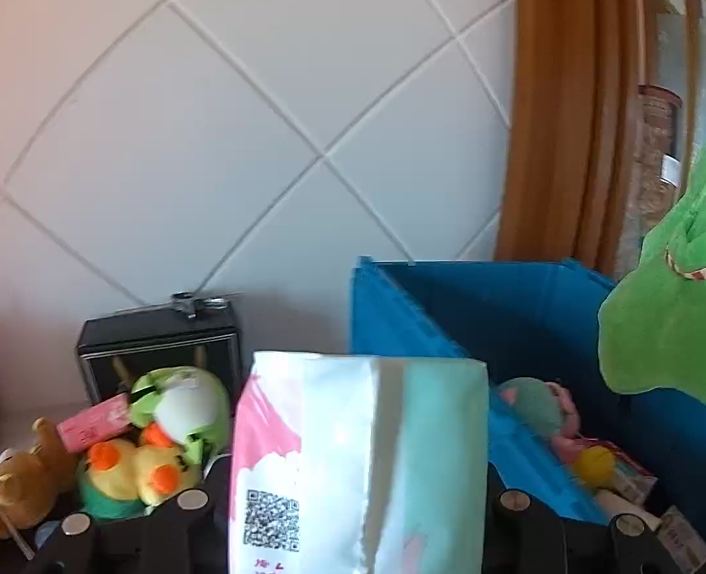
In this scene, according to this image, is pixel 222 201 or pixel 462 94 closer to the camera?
pixel 222 201

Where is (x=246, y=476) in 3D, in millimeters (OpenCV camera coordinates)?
(-20, 36, 68)

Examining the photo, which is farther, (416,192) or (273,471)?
(416,192)

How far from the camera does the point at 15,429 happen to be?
520mm

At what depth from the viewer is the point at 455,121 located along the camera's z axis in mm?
855

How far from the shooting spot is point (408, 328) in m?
0.397

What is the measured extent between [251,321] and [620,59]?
103.5 centimetres

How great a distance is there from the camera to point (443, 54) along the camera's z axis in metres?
0.774

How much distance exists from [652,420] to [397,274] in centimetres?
45.0

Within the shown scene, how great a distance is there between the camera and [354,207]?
2.665 ft

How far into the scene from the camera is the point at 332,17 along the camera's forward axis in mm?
638

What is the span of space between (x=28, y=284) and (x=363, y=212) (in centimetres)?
67.1

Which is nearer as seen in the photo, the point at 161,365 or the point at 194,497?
the point at 194,497

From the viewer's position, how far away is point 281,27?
1.989 feet

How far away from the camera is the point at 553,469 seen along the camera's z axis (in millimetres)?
206

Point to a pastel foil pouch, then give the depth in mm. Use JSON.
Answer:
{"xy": [358, 533], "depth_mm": 60}

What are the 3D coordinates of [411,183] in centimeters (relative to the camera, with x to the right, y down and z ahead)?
(12.8, -22.9, 85.7)

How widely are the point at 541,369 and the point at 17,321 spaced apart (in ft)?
3.176
